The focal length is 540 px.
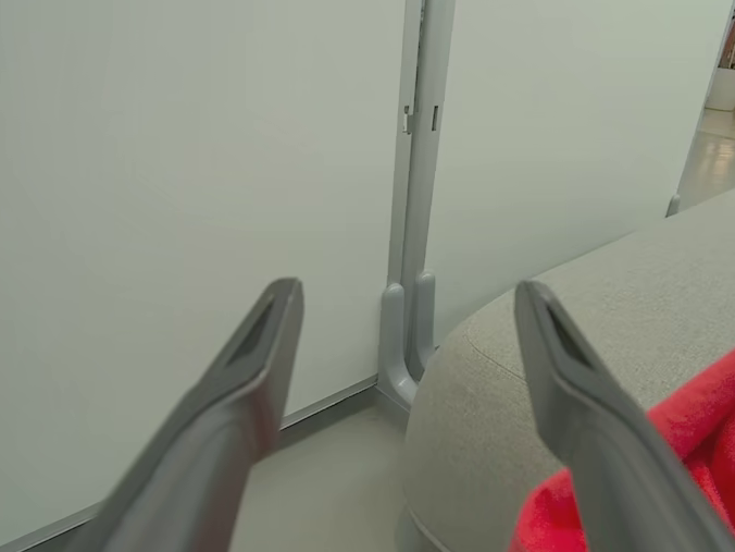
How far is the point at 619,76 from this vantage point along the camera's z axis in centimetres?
99.5

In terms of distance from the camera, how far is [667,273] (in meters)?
0.581

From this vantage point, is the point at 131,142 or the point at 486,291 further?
the point at 486,291

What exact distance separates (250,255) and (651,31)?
923 millimetres

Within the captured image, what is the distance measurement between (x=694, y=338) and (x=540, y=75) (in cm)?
54.0

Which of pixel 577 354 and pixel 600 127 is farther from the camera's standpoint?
pixel 600 127

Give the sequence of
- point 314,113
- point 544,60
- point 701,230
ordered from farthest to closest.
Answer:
point 544,60 → point 701,230 → point 314,113

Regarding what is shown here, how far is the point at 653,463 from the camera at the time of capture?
6.2 cm

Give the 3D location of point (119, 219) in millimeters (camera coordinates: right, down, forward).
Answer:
(-235, -54, 512)

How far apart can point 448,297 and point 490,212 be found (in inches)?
6.45

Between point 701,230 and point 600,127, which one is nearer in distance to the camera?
point 701,230

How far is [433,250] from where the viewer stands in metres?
0.842

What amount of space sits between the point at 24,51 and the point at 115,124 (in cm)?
8.7

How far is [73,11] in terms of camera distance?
42.1 cm

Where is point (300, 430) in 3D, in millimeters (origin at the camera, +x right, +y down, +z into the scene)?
(-103, 242, 842)

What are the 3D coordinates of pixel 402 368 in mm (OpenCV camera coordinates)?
(59, 147, 851)

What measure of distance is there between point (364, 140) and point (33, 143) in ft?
1.188

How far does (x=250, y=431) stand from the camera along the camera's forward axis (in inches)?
3.26

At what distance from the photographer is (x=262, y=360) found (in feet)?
0.284

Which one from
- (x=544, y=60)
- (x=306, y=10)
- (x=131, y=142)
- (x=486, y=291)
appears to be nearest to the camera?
(x=131, y=142)

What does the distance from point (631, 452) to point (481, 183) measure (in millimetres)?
821

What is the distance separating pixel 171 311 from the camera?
58.6 cm

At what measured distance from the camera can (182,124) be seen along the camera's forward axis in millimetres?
515
